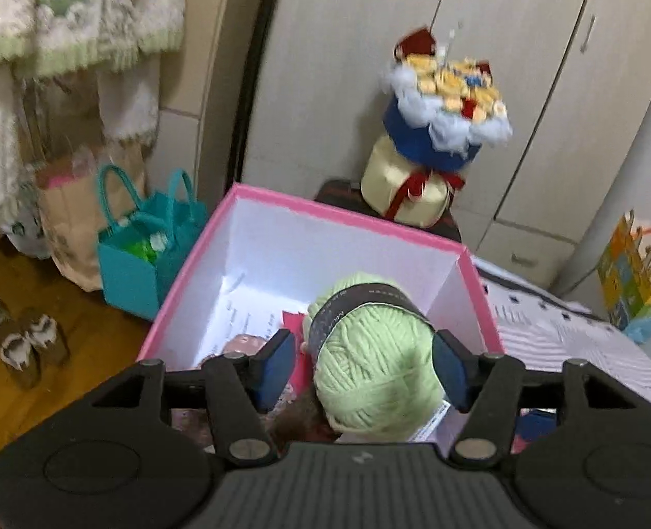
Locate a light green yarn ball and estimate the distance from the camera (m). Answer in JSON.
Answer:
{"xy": [374, 368], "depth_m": 0.154}

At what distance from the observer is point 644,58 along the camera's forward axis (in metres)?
0.664

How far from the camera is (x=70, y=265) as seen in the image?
0.870m

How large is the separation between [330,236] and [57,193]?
31.03 inches

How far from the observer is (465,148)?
64.4 centimetres

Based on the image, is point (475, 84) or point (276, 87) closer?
point (475, 84)

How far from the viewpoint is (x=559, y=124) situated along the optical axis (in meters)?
0.831

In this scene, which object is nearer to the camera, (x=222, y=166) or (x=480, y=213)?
(x=480, y=213)

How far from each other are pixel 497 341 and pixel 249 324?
0.669ft

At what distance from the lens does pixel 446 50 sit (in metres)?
0.630

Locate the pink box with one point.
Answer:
[335,211]

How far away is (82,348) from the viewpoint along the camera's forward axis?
0.950m

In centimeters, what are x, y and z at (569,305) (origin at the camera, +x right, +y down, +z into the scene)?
(40.7, 7.3, 55.3)

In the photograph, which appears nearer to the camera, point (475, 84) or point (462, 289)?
point (462, 289)

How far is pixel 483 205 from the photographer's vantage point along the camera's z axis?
3.270ft

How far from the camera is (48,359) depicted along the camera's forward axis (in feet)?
2.850

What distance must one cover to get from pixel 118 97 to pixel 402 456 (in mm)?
1086

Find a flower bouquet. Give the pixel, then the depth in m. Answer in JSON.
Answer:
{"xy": [441, 120], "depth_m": 0.596}

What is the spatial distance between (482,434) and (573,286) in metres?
1.255

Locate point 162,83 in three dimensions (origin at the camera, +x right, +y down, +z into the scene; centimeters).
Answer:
(-47.4, -50.3, 94.3)
